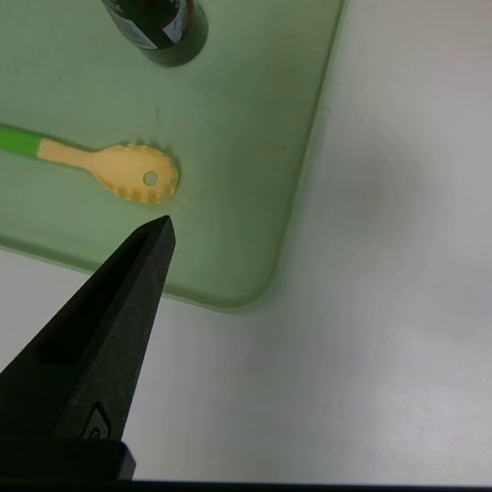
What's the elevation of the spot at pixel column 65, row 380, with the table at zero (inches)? 8.5
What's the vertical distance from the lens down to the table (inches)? 11.0
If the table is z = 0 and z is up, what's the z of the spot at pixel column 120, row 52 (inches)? 0.0
